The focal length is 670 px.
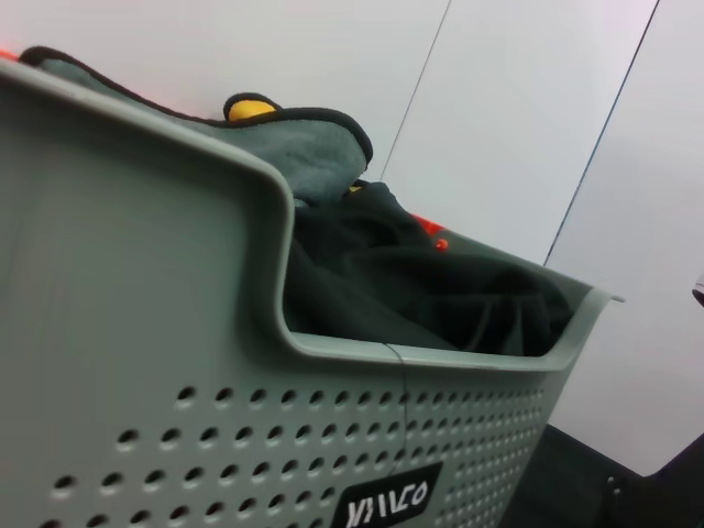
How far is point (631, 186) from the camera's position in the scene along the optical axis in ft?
2.784

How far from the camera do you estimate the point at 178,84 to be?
0.414m

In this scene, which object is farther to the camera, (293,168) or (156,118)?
(293,168)

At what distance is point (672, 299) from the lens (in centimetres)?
81.1

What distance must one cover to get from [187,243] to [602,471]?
0.742 m

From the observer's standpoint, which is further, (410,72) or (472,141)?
(472,141)

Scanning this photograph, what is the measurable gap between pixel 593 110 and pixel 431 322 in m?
0.629

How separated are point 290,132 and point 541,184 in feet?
1.621

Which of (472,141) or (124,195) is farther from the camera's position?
(472,141)

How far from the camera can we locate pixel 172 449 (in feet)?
0.489

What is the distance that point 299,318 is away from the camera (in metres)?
0.179

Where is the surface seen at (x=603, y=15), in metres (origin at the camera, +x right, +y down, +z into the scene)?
(0.292, -0.285, 0.764)

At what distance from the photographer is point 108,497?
0.466 ft

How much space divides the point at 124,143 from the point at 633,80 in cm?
87.5

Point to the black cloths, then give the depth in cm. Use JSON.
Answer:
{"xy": [440, 297], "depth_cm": 31.4}

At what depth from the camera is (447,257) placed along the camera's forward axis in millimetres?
333

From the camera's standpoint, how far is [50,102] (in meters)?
0.105

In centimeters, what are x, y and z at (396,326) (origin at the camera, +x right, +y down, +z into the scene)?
(1.6, 1.8, 20.9)
